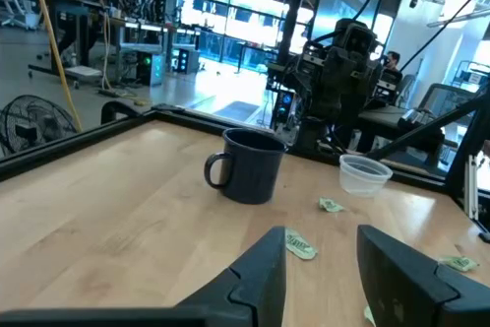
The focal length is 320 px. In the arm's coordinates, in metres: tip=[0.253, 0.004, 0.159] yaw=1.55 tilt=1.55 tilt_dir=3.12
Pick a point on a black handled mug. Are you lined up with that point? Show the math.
Black handled mug: pixel (253, 153)
Going straight down, the gripper lands: below the picture
Gap right in the picture ≈ -0.044 m
Gap up in the picture ≈ 0.345 m
Picture right, in the arm's axes = (cos(yaw), sin(yaw)) = (cos(1.55), sin(1.55)) = (0.021, 1.000)
Picture up, in the arm's axes = (-sin(yaw), cos(yaw)) = (-1.000, 0.021)
Move = gap right × picture right + gap up × picture up = -0.044 × (0.021, 1.000) + 0.345 × (-1.000, 0.021) = (-0.346, -0.037) m
Goal = tip + move = (0.253, 0.004) + (-0.346, -0.037) = (-0.093, -0.033) m
Distance to move = √((-0.346)² + (-0.037)²) = 0.348 m
Lined up (within 0.02 m)? 0.348 ≥ 0.02, so no
